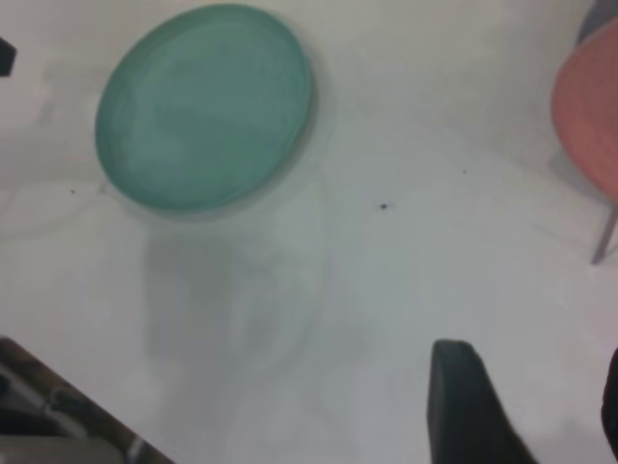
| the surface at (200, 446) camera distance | 44.1 cm |
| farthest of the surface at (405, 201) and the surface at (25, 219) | the surface at (25, 219) |
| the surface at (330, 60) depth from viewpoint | 52.4 cm |
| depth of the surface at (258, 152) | 50.8 cm |
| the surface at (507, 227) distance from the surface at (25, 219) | 43.4 cm |
